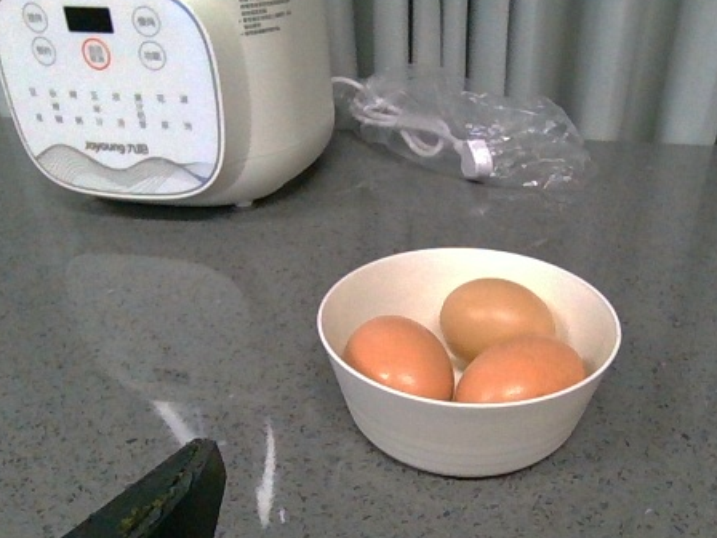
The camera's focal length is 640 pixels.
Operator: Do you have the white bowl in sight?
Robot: yep
